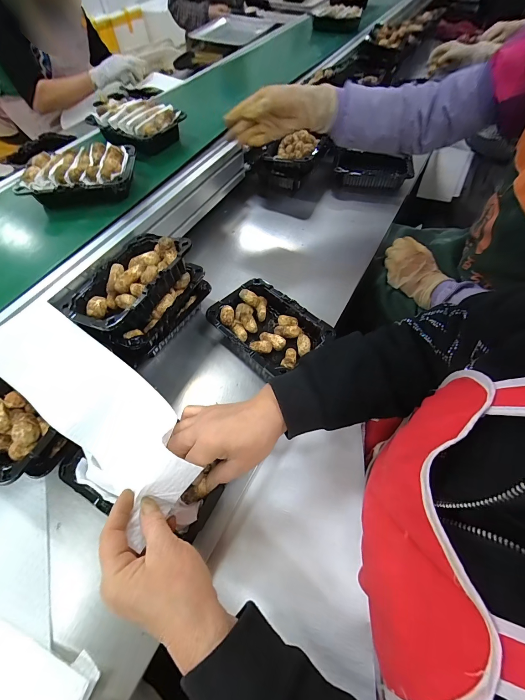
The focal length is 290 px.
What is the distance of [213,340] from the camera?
19.91 inches

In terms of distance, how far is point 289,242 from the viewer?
66.7 cm

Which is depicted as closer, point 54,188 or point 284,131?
point 54,188

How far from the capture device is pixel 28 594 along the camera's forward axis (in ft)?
1.061

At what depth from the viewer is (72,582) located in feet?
1.096

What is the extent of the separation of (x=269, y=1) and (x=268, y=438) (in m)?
2.240

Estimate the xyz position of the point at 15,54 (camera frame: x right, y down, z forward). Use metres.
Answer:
(-0.773, -0.924, 0.919)

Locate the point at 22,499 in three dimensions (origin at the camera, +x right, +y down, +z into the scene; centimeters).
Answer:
(-31.1, 19.4, 38.0)

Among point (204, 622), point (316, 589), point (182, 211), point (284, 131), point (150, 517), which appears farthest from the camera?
point (182, 211)

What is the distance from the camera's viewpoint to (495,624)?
14.0 cm

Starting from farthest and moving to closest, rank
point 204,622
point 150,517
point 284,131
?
point 284,131, point 150,517, point 204,622

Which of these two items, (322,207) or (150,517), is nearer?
(150,517)

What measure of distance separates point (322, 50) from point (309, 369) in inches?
58.47

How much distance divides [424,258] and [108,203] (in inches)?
23.32

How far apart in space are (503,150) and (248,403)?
975 millimetres

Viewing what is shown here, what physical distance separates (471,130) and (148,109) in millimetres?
618

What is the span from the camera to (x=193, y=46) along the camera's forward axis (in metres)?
1.133

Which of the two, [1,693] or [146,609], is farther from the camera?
[1,693]

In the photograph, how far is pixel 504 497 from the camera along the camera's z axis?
14.9cm

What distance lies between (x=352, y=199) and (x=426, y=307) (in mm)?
343

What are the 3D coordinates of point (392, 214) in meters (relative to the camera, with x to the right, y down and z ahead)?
(0.299, -0.311, 0.676)

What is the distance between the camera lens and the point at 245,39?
4.368 feet

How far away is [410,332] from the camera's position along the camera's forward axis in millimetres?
323
